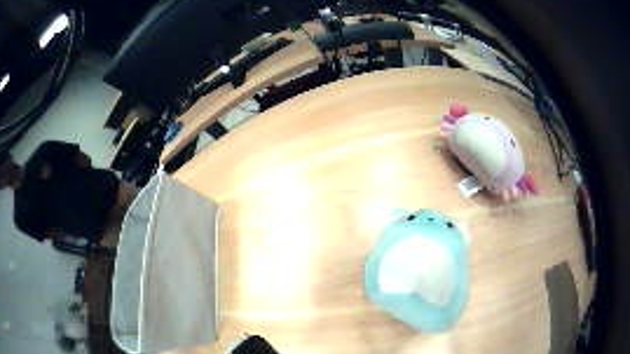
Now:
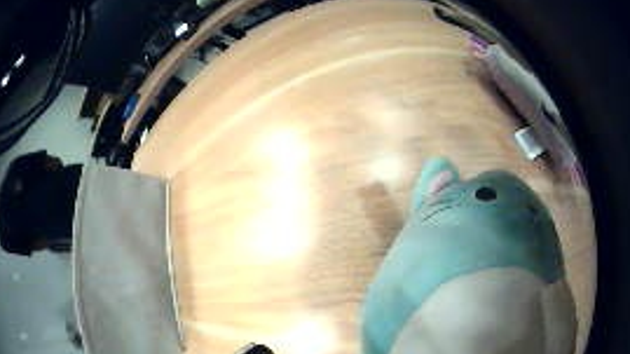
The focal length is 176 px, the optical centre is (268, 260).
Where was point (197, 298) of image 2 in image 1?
[242, 292]
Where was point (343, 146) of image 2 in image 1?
[353, 199]
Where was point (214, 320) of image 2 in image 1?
[256, 307]
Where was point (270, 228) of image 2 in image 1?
[309, 242]
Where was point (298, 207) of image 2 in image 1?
[327, 230]
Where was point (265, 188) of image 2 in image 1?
[306, 219]
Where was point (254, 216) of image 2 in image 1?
[297, 235]
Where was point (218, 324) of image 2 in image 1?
[260, 310]
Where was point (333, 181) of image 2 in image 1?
[347, 218]
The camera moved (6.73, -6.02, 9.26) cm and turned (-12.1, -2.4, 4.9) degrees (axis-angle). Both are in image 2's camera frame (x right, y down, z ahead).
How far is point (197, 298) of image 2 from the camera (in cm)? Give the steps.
Same point in image 1: (242, 292)
Lens distortion: small
With the camera's turn undone = (242, 292) rotated by (12.1, 2.4, -4.9) degrees = (251, 256)
Disparity in x = 251 - 197 = 54 px
Pixels from centre = 251 - 268 = -17 px
Depth = (focal length * move right - pixels from centre * move ahead) / disparity = (176 * 6.73 - (-17) * 9.26) / 54 = (1184.48 - (-157.42)) / 54 = 1341.9 / 54 = 24.9 cm
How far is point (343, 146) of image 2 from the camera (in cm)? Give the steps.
Same point in image 1: (353, 199)
Lens distortion: too large to triangulate
Estimated depth: about 12.0 cm
